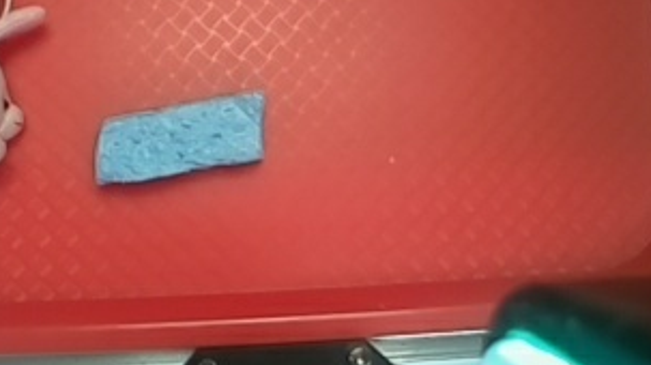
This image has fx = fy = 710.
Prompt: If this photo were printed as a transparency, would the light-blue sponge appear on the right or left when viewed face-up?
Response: left

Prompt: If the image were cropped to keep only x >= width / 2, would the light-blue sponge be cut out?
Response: yes

